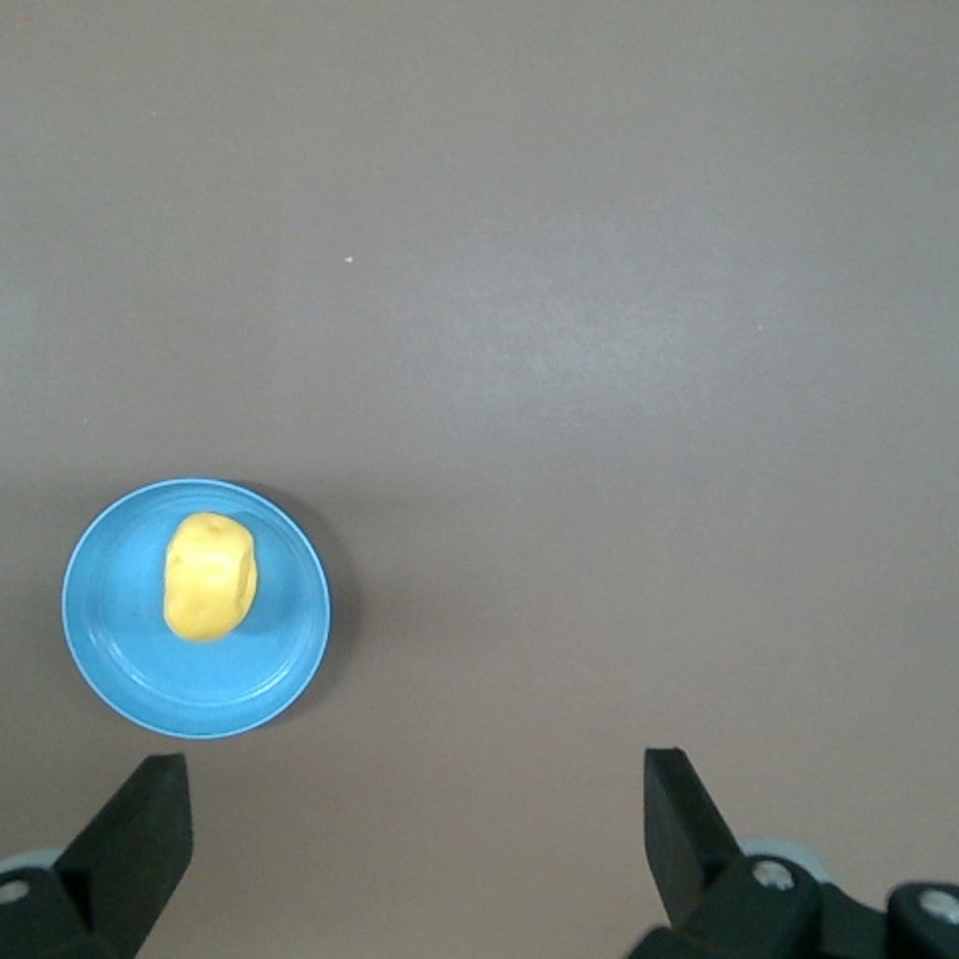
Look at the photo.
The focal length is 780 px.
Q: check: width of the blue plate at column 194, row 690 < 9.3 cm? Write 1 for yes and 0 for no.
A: 0
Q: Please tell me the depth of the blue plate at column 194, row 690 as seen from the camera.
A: Approximately 23.4 in.
